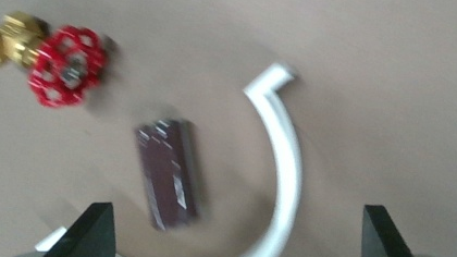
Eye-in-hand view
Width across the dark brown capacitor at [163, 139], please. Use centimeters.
2.7
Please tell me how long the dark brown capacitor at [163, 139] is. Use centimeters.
6.3
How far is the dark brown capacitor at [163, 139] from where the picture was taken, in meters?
0.247
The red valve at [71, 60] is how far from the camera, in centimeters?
24.4
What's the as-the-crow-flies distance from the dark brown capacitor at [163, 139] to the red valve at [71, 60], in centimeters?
7.1
